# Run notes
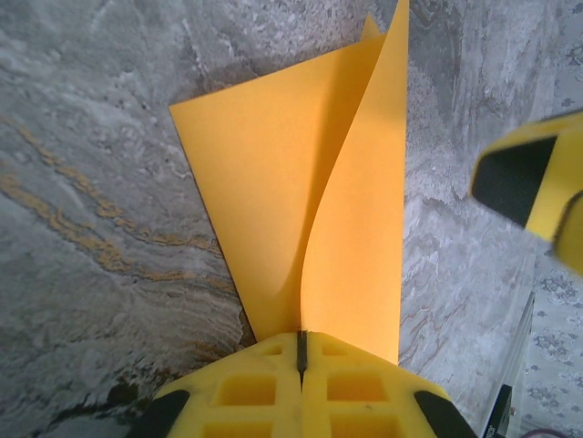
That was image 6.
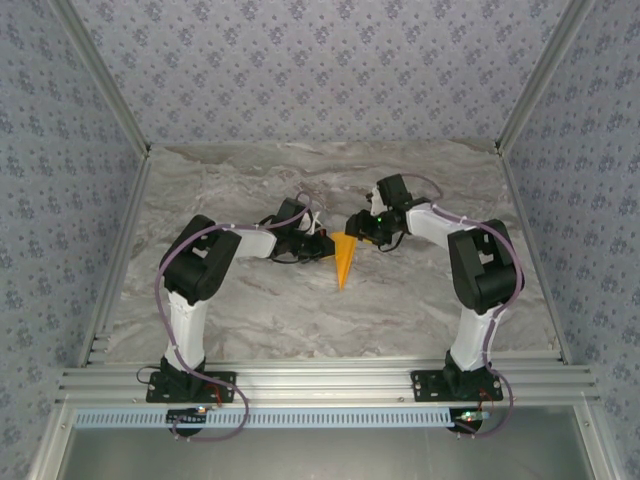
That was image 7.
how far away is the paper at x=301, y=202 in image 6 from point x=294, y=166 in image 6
~9 millimeters

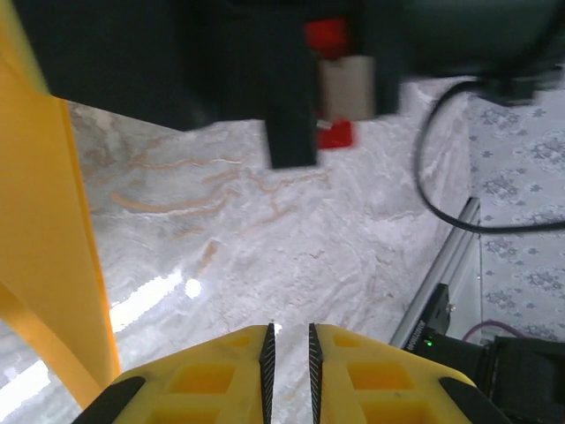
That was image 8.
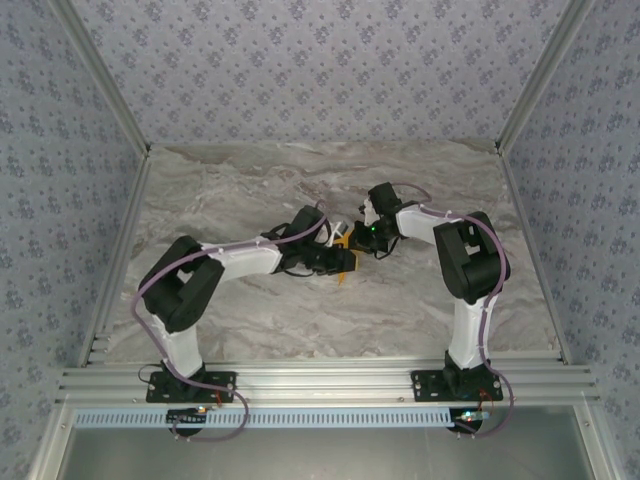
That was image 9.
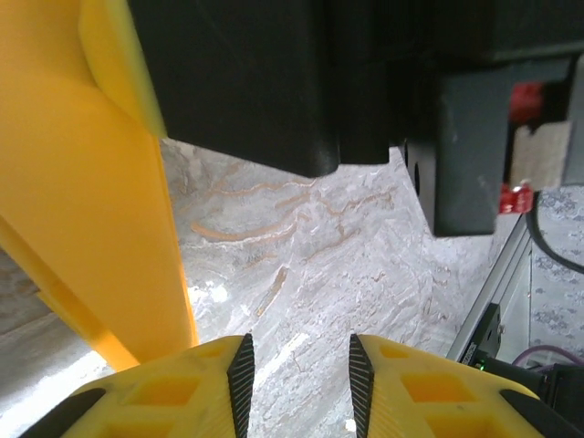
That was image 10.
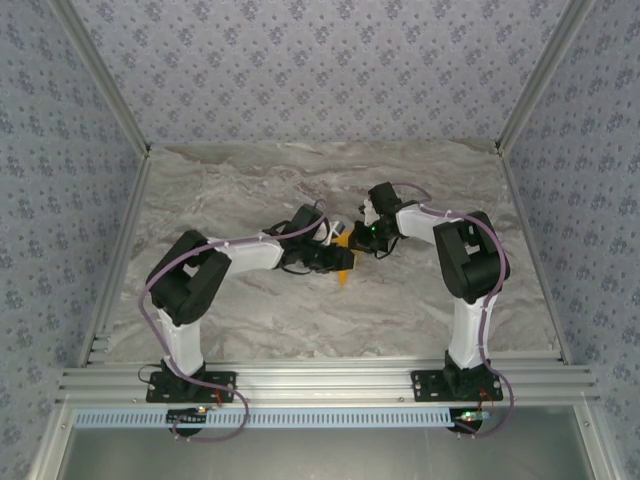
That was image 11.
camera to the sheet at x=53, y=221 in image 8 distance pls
~103 millimeters

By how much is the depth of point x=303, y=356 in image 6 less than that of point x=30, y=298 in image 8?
23 millimeters

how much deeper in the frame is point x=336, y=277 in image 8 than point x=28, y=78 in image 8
~172 millimeters

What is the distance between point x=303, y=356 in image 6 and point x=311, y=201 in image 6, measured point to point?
~38 millimeters

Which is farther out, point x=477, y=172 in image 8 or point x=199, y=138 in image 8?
Point x=477, y=172 in image 8

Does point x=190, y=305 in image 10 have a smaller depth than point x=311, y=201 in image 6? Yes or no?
No

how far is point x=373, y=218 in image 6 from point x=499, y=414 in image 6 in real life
~436 millimeters

